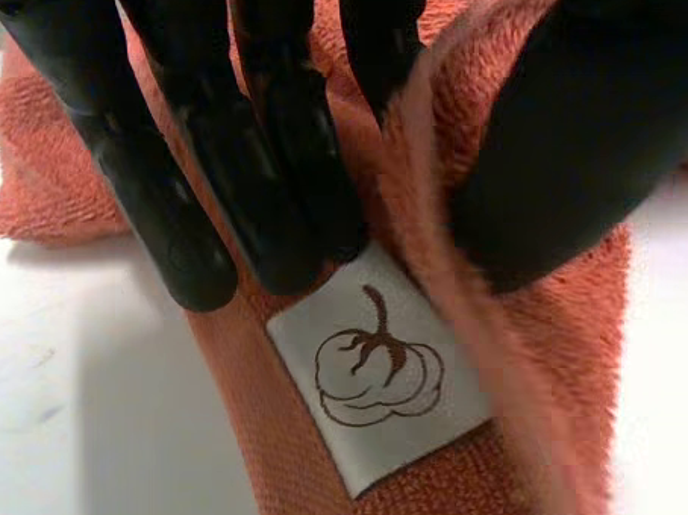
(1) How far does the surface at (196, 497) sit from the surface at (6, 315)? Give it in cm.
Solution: 10.3 cm
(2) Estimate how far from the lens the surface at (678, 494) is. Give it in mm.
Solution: 119 mm
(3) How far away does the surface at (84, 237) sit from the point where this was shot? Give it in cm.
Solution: 20.1 cm
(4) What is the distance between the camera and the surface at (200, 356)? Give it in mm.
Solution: 148 mm
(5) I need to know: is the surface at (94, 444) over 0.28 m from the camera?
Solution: No
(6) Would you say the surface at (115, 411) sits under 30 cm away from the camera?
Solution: Yes
